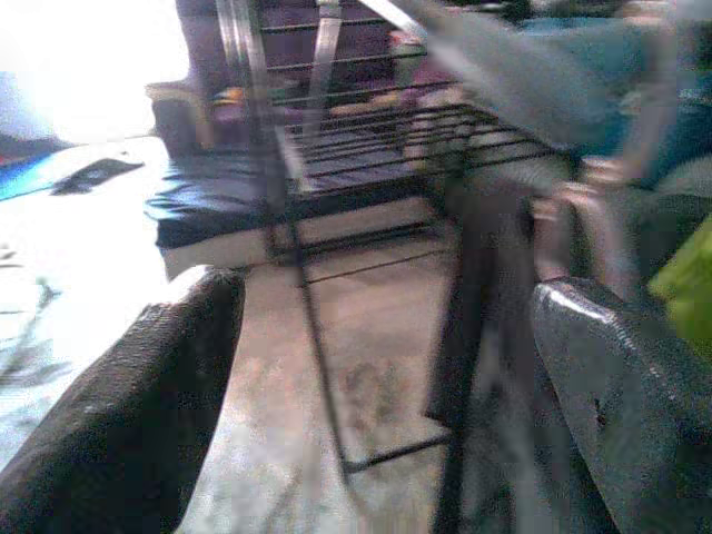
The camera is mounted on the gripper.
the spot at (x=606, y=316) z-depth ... 2.9 inches
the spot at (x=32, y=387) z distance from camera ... 42.3 inches
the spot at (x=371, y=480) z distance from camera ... 34.1 inches
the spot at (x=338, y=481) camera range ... 34.0 inches
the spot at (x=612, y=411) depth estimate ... 2.7 inches
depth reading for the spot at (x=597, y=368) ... 2.9 inches
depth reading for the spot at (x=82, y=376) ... 2.4 inches
